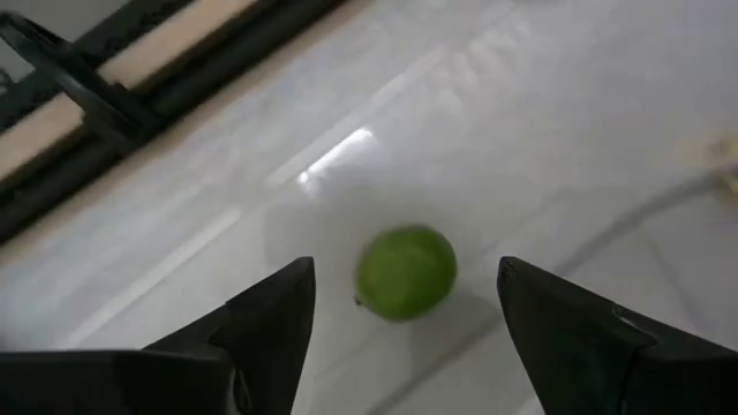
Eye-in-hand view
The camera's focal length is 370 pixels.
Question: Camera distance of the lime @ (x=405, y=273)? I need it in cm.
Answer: 17.9

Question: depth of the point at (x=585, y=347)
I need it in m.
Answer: 0.068

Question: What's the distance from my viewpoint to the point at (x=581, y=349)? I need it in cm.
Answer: 6.9

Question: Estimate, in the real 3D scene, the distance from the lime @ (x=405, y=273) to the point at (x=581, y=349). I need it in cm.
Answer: 11.2

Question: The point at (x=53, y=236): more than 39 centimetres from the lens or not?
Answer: no

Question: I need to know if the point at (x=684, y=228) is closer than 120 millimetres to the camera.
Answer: no

